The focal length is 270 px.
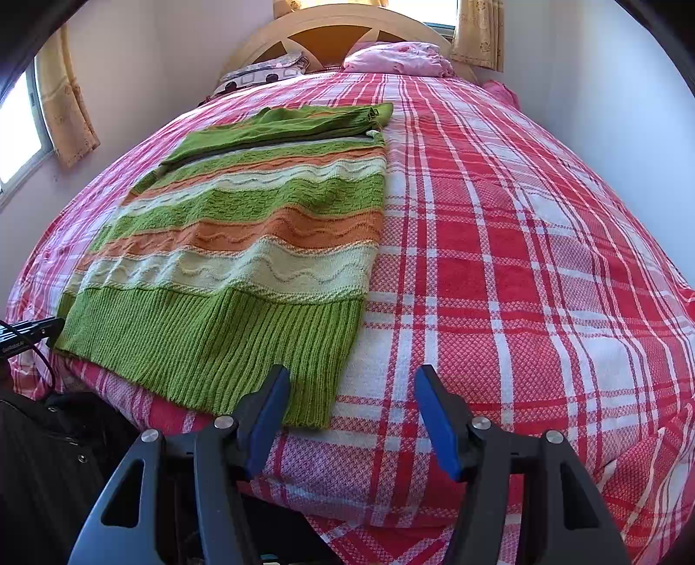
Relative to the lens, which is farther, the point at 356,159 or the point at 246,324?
the point at 356,159

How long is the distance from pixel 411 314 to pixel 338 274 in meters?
0.050

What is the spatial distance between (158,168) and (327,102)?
1.303 feet

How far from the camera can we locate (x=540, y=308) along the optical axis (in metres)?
0.142

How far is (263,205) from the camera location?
0.696 ft

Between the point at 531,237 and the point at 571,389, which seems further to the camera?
the point at 531,237

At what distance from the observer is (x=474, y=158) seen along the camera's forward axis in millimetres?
264

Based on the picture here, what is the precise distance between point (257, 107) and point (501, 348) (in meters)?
0.822

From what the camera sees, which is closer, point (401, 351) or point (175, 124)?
point (401, 351)

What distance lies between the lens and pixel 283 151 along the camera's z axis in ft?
0.930

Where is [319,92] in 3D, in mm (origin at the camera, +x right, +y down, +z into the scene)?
(-93, -626, 628)

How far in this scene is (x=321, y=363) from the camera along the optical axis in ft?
0.427

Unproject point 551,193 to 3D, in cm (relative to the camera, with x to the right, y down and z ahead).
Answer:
(22.2, -11.7, 21.5)

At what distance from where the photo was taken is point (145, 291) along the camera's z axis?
173mm

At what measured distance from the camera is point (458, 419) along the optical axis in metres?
0.076

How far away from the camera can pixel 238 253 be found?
0.185 meters

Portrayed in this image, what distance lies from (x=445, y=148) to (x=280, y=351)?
31.0 centimetres
